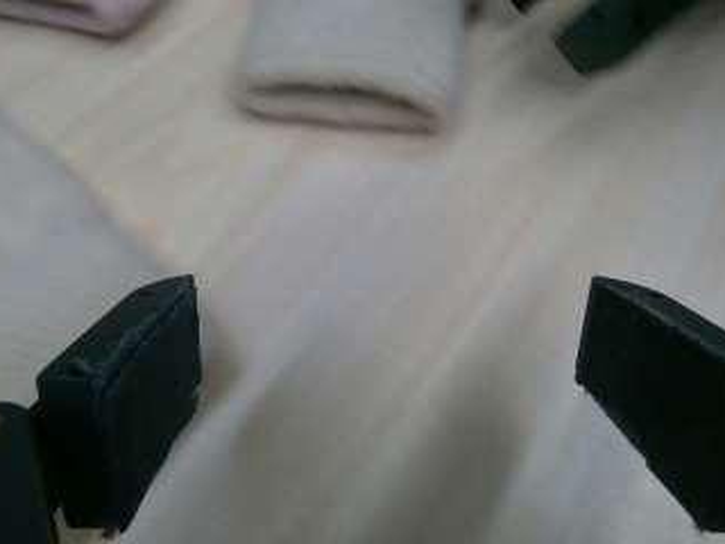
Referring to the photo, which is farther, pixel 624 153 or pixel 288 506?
pixel 624 153

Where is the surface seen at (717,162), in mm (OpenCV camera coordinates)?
(110, -34, 155)

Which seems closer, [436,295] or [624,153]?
[436,295]

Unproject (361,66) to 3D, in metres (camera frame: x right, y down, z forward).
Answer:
(0.000, -0.061, 0.146)

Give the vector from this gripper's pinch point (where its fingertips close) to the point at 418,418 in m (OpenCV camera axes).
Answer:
(0.008, 0.028, 0.006)

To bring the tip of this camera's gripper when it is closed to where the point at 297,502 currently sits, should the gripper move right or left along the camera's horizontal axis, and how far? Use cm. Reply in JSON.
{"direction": "left", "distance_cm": 2.1}

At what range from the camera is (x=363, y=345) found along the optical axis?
12.8cm

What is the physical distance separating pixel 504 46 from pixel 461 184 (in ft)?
0.214

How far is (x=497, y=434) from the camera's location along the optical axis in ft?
0.389

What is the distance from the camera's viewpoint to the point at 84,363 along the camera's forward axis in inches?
2.40

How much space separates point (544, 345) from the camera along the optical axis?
12.9cm

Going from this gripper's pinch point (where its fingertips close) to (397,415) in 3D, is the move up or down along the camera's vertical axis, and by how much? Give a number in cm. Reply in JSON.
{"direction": "down", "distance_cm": 2.8}

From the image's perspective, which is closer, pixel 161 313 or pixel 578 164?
pixel 161 313

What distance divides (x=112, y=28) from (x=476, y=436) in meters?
0.183

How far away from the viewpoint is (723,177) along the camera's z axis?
0.153 meters

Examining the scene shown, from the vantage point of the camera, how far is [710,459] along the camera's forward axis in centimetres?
6.7

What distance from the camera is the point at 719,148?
15.8cm

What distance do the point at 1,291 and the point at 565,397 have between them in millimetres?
155

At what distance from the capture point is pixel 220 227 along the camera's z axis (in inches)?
5.69

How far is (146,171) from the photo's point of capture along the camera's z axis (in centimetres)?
15.4

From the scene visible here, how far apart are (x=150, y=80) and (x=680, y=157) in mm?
179

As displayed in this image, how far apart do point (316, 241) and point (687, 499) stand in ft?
0.334

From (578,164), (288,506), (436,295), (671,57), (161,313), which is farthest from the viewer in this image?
(671,57)

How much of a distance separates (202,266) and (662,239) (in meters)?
0.132

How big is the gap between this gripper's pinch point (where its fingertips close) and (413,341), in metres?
0.020

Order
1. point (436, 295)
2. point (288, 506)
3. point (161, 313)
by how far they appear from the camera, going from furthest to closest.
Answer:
1. point (436, 295)
2. point (288, 506)
3. point (161, 313)

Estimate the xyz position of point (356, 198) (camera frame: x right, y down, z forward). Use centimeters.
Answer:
(-0.2, -2.2, 14.9)
